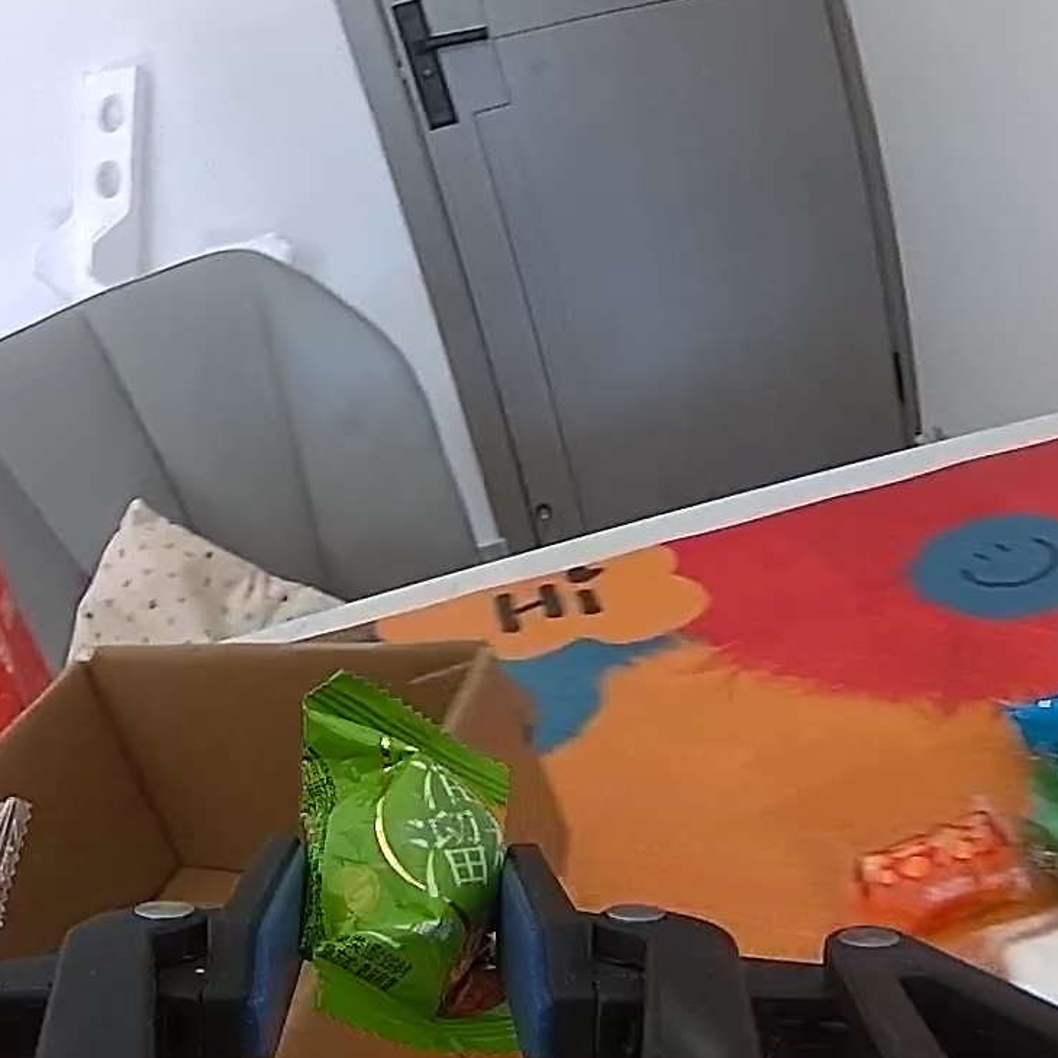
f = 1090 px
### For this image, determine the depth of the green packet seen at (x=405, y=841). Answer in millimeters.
Approximately 133 millimeters

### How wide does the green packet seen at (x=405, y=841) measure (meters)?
Approximately 0.024 meters

